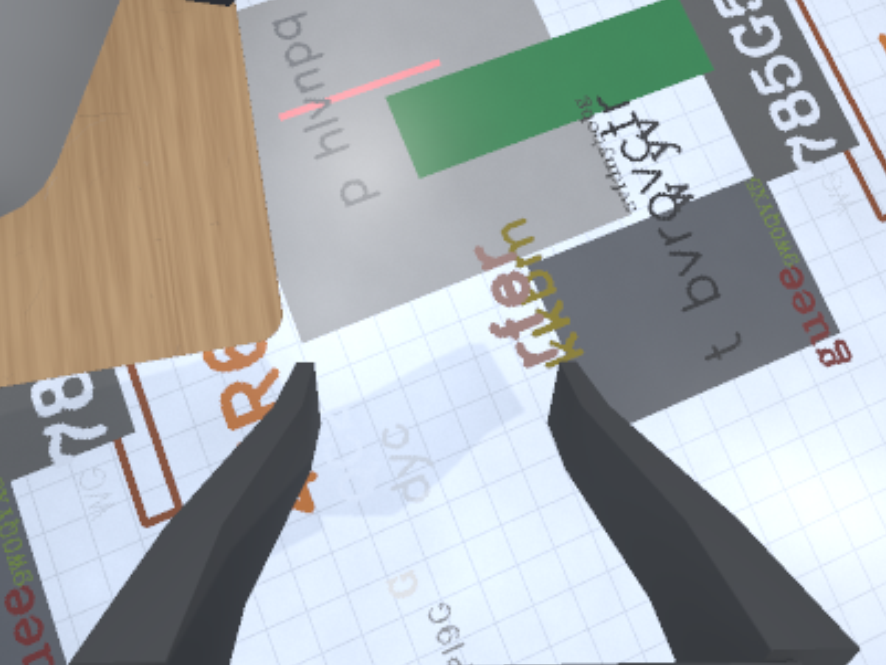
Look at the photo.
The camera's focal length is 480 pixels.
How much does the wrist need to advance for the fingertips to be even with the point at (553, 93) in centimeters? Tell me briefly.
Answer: About 7.4 cm.
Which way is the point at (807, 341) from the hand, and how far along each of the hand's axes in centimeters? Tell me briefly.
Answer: 12.6 cm right, 0.1 cm up and 2.4 cm forward, gripper frame.
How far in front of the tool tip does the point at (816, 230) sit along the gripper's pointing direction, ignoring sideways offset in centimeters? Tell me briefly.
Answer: Something like 4.7 cm.
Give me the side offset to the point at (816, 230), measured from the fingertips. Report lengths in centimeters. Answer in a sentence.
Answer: I'd say 13.4 cm right.
